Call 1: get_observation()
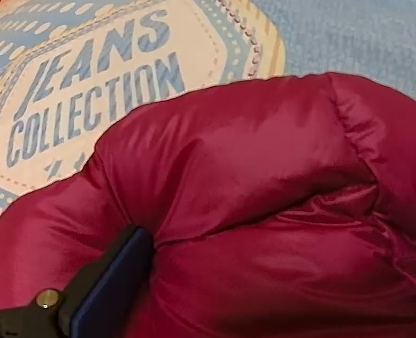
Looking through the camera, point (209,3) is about 11.9 in away.
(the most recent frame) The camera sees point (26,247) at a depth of 4.3 in.
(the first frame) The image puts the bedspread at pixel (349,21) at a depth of 9.1 in.
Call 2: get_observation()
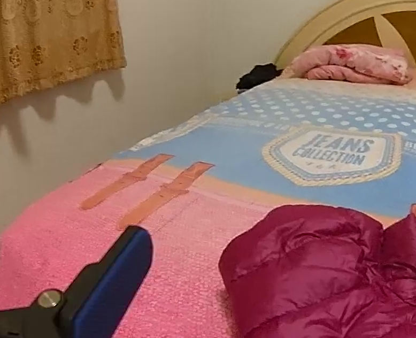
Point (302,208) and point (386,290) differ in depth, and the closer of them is point (386,290).
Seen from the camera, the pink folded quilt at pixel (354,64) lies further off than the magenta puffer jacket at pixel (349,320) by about 40.2 in.
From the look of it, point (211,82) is 90.8 in from the camera.
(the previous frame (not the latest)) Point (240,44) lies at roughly 9.6 in from the camera.
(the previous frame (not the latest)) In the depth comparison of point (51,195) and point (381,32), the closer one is point (51,195).
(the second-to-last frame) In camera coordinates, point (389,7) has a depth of 9.2 in.
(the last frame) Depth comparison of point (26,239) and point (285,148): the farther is point (285,148).
